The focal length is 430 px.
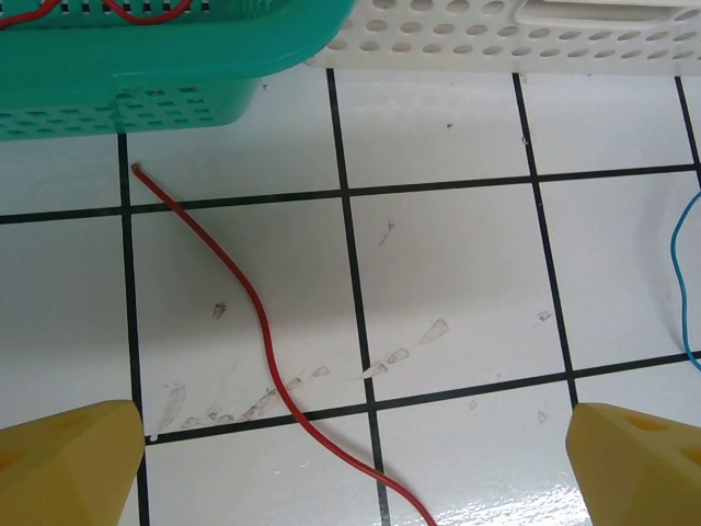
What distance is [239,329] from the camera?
7.58 inches

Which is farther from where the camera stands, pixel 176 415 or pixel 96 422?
pixel 176 415

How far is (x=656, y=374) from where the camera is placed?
217 mm

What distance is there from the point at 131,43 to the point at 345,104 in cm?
13.1

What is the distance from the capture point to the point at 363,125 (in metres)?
0.214

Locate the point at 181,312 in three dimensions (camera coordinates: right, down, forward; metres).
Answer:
(-0.073, 0.021, 0.190)

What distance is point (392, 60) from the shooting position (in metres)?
0.212

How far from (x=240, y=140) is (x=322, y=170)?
0.041 m

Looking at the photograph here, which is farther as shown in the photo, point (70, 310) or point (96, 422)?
point (70, 310)

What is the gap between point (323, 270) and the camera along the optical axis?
0.201 m

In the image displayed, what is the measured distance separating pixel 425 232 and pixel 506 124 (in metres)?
0.075

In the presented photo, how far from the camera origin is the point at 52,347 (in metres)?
0.181

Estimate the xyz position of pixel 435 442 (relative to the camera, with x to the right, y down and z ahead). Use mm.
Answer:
(40, 81, 197)

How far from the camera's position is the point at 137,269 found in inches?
7.48

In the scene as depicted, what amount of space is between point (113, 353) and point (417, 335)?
5.29 inches

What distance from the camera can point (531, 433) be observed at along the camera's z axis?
20.4 centimetres

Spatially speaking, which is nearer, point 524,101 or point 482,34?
point 482,34
